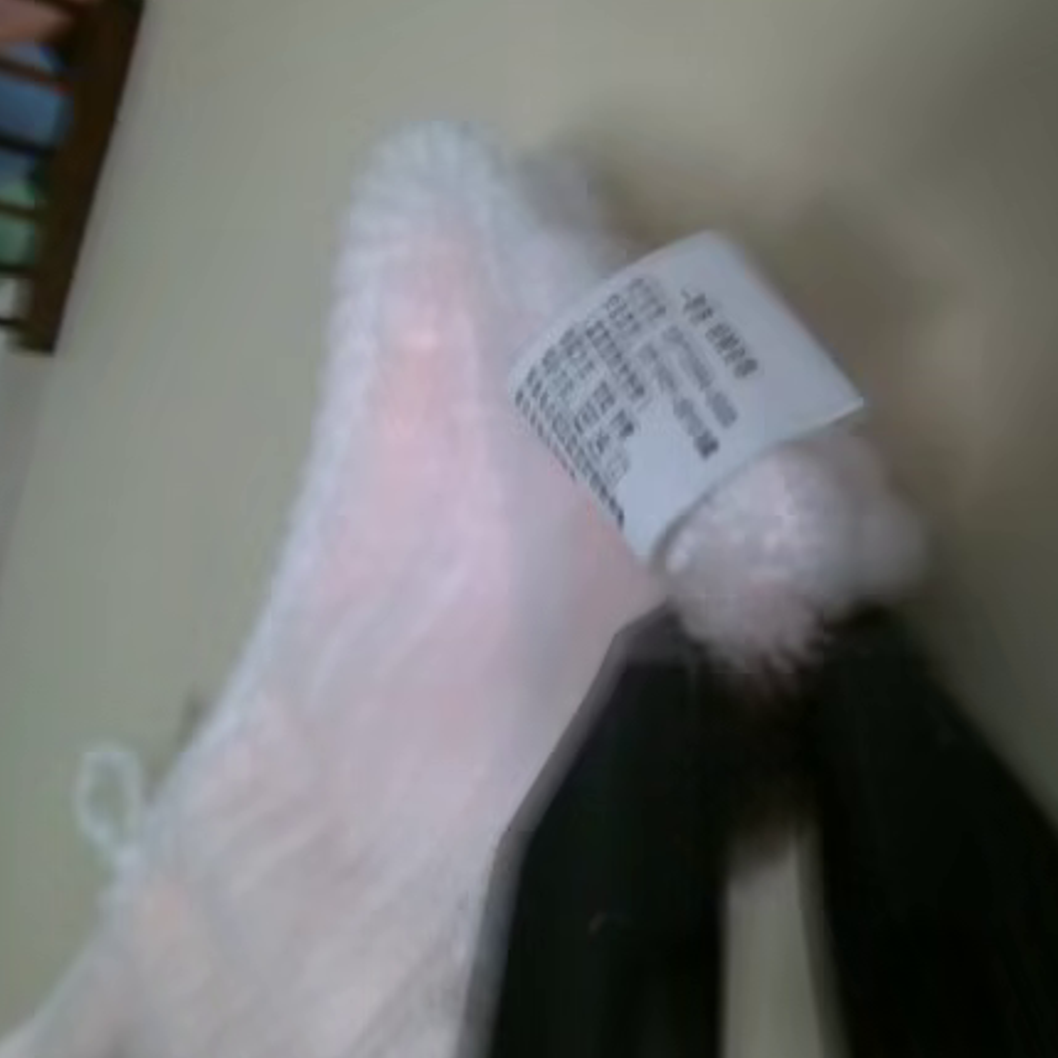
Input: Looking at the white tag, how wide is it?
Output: 0.9 inches
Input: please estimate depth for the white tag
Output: 3.3 inches
